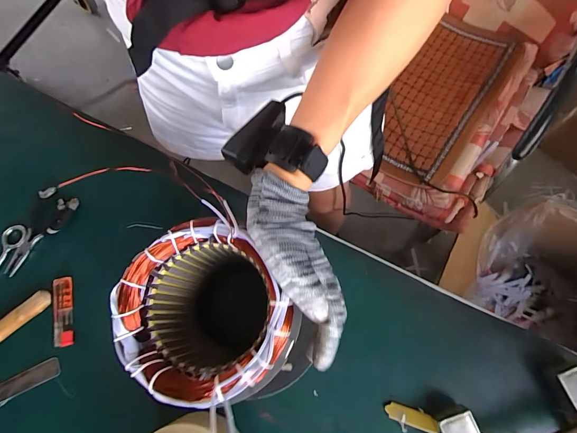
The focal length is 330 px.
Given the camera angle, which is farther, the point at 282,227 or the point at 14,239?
the point at 14,239

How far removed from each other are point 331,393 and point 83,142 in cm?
54.1

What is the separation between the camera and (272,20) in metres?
0.27

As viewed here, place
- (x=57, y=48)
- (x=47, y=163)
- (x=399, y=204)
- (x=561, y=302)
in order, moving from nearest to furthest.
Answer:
(x=47, y=163) → (x=399, y=204) → (x=561, y=302) → (x=57, y=48)

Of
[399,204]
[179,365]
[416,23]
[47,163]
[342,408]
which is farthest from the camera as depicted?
[399,204]

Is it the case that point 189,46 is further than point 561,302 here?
No

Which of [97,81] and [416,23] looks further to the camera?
[97,81]

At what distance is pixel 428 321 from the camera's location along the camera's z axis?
0.40 metres

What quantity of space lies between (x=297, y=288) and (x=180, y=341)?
0.16m

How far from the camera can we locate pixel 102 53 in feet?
4.68

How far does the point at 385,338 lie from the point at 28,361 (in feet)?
1.45

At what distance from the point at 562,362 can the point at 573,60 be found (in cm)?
51.4

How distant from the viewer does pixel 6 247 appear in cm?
43.8

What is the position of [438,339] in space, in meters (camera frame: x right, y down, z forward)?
(0.185, 0.151, 0.399)

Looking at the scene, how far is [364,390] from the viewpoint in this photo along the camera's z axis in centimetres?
38.5

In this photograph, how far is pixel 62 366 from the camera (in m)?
0.40

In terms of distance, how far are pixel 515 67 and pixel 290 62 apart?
0.64 meters

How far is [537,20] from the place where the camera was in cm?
68.3

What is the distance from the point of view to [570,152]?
1130 mm

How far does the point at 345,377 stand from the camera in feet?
1.28

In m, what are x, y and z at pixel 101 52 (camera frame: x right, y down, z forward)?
(-0.818, -0.718, 1.423)

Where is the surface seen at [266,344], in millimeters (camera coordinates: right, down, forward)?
(-16, 96, 244)

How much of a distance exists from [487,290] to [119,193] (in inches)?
34.45
